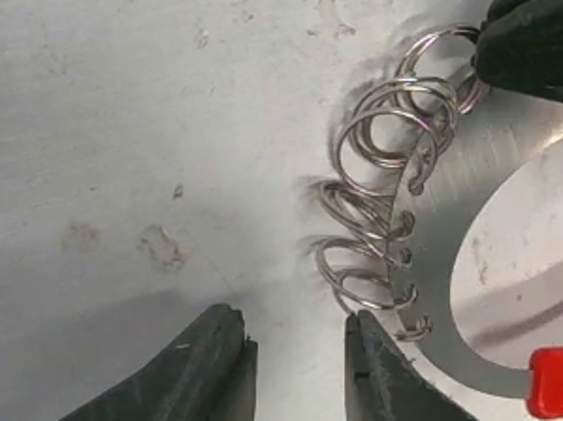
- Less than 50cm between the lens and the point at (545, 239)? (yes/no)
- Yes
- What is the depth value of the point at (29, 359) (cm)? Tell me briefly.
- The distance from the camera to the point at (29, 359) is 15.1cm.
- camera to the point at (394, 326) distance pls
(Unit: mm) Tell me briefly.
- In this image, the depth of the point at (394, 326) is roughly 201mm.
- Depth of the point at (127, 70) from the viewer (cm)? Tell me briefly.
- The depth of the point at (127, 70) is 15.0cm.
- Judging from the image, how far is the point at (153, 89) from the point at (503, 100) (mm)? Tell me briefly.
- The segment joining the point at (153, 89) and the point at (503, 100) has a length of 93mm.
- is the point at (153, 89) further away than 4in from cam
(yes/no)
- Yes
